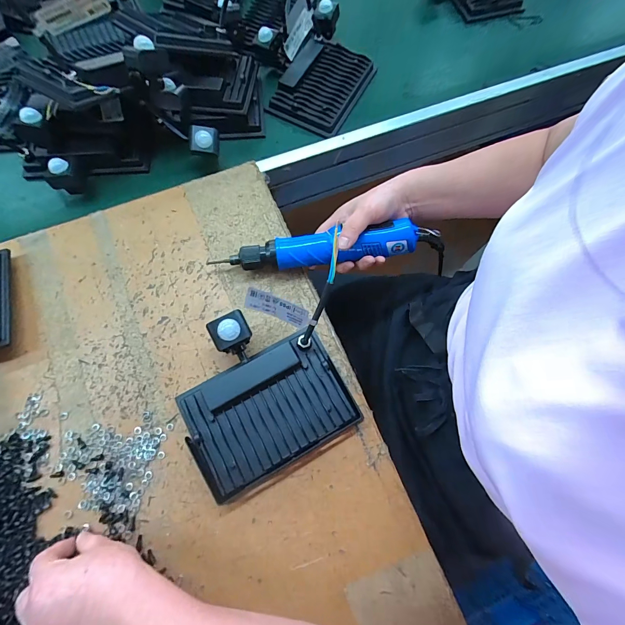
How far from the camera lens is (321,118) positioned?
0.533m

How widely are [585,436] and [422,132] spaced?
558mm

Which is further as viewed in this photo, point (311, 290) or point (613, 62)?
point (613, 62)

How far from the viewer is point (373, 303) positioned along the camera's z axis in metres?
0.530

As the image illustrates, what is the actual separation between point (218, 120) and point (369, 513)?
0.587 meters

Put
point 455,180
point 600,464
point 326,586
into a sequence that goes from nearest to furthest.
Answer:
point 600,464, point 326,586, point 455,180

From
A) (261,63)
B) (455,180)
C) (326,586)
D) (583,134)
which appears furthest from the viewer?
(261,63)

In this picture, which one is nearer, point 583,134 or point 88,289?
point 583,134

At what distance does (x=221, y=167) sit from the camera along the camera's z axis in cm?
50.6

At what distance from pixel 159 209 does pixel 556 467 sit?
506 millimetres

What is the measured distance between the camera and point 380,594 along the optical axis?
1.094 feet

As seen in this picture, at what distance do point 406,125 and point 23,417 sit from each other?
2.246 feet

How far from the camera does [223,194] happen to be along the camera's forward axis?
0.461 meters

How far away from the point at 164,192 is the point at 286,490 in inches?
16.75

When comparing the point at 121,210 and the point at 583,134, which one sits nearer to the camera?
the point at 583,134

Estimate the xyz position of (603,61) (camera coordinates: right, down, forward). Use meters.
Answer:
(0.551, -0.474, 0.607)

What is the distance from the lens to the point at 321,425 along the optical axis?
1.197 ft

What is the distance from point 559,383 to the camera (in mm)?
208

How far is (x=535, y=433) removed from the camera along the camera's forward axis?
0.213m

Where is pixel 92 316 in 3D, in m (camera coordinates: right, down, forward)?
(-0.280, 0.006, 0.408)

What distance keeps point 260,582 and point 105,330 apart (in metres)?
0.338

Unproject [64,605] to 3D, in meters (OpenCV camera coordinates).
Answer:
(-0.197, 0.232, 0.255)

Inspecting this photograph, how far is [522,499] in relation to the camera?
0.699ft
